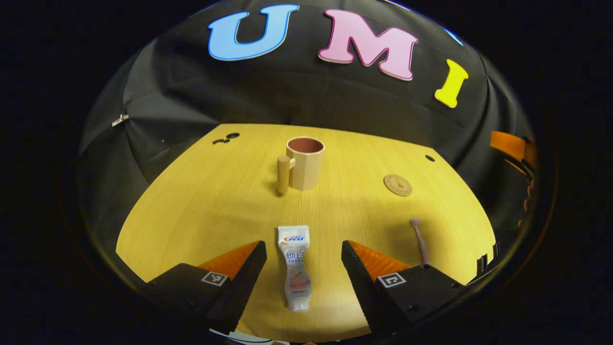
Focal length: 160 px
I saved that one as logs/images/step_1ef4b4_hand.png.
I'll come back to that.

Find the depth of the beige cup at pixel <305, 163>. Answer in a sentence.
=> In this image, the depth of the beige cup at pixel <305, 163> is roughly 0.289 meters.
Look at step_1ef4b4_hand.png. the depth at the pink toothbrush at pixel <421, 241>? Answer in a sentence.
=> The camera sees the pink toothbrush at pixel <421, 241> at a depth of 0.217 meters.
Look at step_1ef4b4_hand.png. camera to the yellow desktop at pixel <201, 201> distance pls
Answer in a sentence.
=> The depth of the yellow desktop at pixel <201, 201> is 0.270 meters.
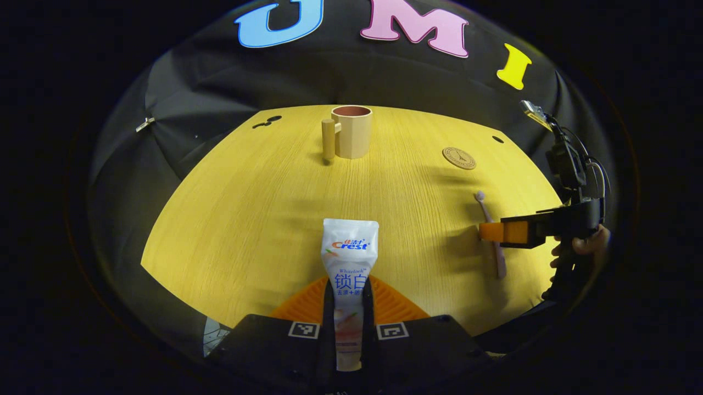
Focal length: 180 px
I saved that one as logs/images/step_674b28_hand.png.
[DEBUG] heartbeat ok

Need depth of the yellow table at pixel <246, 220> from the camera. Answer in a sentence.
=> The estimated depth of the yellow table at pixel <246, 220> from the camera is 0.239 meters.
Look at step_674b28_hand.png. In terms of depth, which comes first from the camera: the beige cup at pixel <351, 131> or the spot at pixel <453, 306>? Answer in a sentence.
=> From the camera's viewpoint, the closer of the beige cup at pixel <351, 131> and the spot at pixel <453, 306> is the spot at pixel <453, 306>.
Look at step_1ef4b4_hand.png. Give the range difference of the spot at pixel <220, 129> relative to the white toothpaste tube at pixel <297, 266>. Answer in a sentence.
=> Measured from the camera, the spot at pixel <220, 129> sits behind the white toothpaste tube at pixel <297, 266> by 0.408 meters.
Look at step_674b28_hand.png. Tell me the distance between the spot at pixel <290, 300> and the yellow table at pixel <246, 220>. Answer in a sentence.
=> The direct distance between the spot at pixel <290, 300> and the yellow table at pixel <246, 220> works out to 0.191 meters.
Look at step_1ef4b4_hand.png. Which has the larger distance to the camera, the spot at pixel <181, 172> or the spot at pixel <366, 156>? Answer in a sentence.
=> Between the spot at pixel <181, 172> and the spot at pixel <366, 156>, the one lying at greater depth is the spot at pixel <366, 156>.
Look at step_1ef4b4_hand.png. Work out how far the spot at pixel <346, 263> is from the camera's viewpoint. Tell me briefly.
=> The depth of the spot at pixel <346, 263> is 0.117 meters.
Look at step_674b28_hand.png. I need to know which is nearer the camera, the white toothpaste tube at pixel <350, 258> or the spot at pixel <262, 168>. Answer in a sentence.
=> Between the white toothpaste tube at pixel <350, 258> and the spot at pixel <262, 168>, the one more in the foreground is the white toothpaste tube at pixel <350, 258>.
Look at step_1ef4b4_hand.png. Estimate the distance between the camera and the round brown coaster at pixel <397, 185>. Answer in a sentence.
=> In camera coordinates, the round brown coaster at pixel <397, 185> has a depth of 0.363 meters.
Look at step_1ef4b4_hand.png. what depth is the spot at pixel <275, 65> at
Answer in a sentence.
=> Relative to the camera, the spot at pixel <275, 65> sits at a depth of 0.375 meters.
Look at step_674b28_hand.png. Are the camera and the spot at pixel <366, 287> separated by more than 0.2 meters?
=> no
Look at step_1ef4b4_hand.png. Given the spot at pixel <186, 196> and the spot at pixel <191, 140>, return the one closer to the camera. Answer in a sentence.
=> Of the spot at pixel <186, 196> and the spot at pixel <191, 140>, the shallower in depth is the spot at pixel <186, 196>.
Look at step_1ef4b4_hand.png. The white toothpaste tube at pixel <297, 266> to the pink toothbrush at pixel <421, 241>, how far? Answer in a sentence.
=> Measured in 3D, the distance from the white toothpaste tube at pixel <297, 266> to the pink toothbrush at pixel <421, 241> is 0.252 meters.
